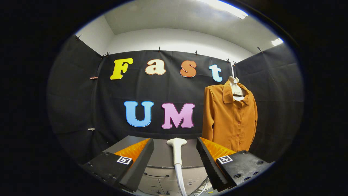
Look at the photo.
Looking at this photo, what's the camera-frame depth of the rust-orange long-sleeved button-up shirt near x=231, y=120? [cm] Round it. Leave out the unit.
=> 42
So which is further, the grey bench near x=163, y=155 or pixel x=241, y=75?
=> pixel x=241, y=75
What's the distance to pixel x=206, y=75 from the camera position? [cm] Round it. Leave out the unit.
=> 104
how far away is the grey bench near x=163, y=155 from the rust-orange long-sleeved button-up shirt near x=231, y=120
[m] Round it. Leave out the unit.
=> 0.41
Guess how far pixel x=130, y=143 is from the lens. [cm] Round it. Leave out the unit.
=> 43
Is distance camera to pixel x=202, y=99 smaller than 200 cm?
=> Yep
